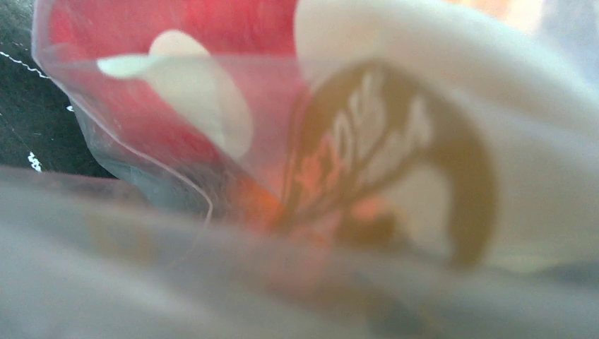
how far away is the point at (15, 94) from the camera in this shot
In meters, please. Looks like 0.104 meters.
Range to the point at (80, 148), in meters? Somewhere near 0.119 meters.
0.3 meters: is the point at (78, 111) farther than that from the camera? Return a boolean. false
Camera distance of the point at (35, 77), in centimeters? Its depth is about 10.5 centimeters.
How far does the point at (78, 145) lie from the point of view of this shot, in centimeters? 11.9 centimeters, roughly.
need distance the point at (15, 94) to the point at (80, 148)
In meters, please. Close to 0.026 meters.
